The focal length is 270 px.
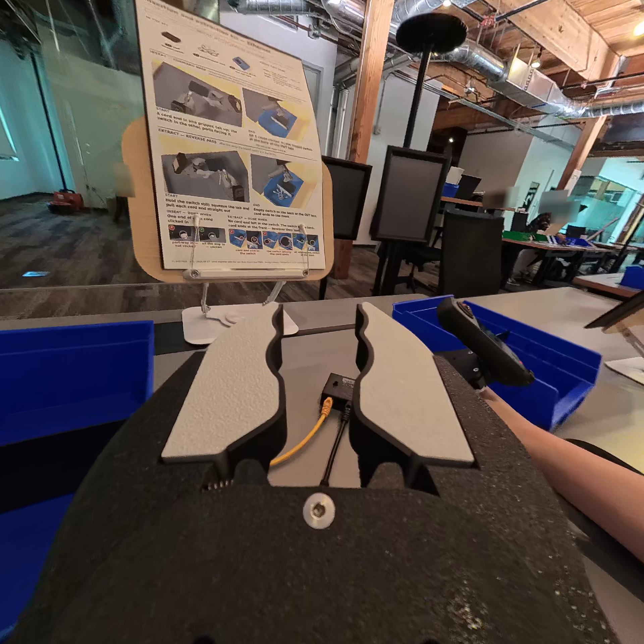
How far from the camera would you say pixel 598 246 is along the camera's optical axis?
15.059ft

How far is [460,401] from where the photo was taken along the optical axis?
77 millimetres

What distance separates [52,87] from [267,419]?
717.0 cm

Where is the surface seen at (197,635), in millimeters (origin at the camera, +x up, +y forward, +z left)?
(-43, 37, 17)

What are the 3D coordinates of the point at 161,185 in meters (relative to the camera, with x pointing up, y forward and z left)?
(0.202, 0.400, 0.237)

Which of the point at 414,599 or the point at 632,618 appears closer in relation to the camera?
the point at 414,599

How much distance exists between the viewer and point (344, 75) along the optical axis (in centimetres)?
372.3

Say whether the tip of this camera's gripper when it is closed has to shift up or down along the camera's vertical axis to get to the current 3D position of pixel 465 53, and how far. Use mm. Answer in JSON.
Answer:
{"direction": "up", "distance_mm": 3279}

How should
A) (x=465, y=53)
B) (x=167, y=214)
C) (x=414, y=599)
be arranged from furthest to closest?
(x=465, y=53), (x=167, y=214), (x=414, y=599)

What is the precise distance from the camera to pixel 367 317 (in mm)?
115

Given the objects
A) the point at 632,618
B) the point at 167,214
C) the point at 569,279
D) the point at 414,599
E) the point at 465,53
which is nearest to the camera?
the point at 414,599

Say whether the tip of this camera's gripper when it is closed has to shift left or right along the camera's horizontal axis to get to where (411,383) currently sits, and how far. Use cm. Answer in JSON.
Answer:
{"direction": "right", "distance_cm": 2.8}

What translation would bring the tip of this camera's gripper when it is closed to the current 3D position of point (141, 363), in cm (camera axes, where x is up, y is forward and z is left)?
(-6.3, 21.4, 23.9)

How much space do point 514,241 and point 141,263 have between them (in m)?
4.476

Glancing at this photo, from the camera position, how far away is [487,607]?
3.9 cm

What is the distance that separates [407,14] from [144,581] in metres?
4.110

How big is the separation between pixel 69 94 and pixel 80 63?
19.69 inches

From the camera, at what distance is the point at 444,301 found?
31.1cm

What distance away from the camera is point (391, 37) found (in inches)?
113.51

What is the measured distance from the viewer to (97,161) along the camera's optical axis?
492.0cm

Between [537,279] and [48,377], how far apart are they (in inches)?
227.43

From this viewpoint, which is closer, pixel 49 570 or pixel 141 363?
pixel 49 570

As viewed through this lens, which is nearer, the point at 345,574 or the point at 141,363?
the point at 345,574

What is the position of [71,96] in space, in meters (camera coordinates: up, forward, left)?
(3.675, 4.409, 4.080)

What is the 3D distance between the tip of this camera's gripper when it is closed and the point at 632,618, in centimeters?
37.3

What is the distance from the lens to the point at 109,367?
34.1 cm

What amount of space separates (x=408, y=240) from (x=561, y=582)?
113.3 centimetres
